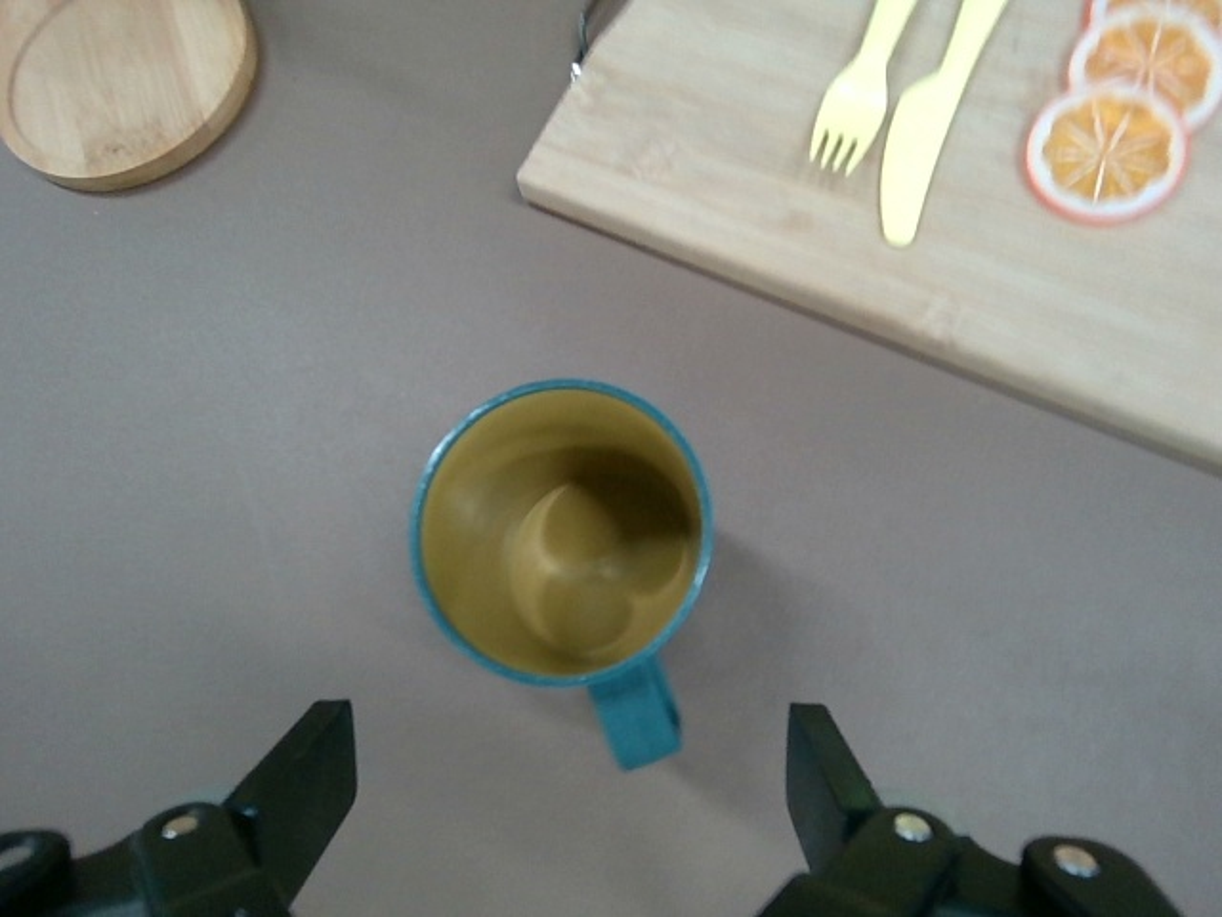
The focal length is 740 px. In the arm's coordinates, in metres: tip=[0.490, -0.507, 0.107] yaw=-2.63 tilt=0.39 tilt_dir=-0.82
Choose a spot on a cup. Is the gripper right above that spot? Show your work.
Cup: pixel (562, 535)
Going straight down, the gripper lands at: (621, 722)
Offset right in the image ≈ -0.021 m
Offset up in the image ≈ 0.070 m
Image right, in the arm's axes = (cos(yaw), sin(yaw)) = (cos(-2.63), sin(-2.63)) = (-0.872, -0.490)
Image up, in the arm's axes = (-sin(yaw), cos(yaw)) = (0.490, -0.872)
Move = offset right · image right + offset up · image up = -0.021 · (-0.872, -0.490) + 0.070 · (0.490, -0.872) = (0.053, -0.051) m
New position = tip + move = (0.490, -0.507) + (0.053, -0.051) = (0.543, -0.558) m
Length of the move = √(0.053² + (-0.051)²) = 0.074 m
Lined up (within 0.02 m)? 0.074 ≥ 0.02, so no
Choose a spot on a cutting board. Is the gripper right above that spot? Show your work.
Cutting board: pixel (673, 151)
Going straight down, the gripper lands at: (621, 722)
Offset right in the image ≈ 0.028 m
Offset up in the image ≈ 0.232 m
Image right, in the arm's axes = (cos(yaw), sin(yaw)) = (cos(-2.63), sin(-2.63)) = (-0.872, -0.490)
Image up, in the arm's axes = (-sin(yaw), cos(yaw)) = (0.490, -0.872)
Move = offset right · image right + offset up · image up = 0.028 · (-0.872, -0.490) + 0.232 · (0.490, -0.872) = (0.089, -0.216) m
New position = tip + move = (0.490, -0.507) + (0.089, -0.216) = (0.579, -0.723) m
Length of the move = √(0.089² + (-0.216)²) = 0.234 m
Lined up (within 0.02 m)? 0.234 ≥ 0.02, so no
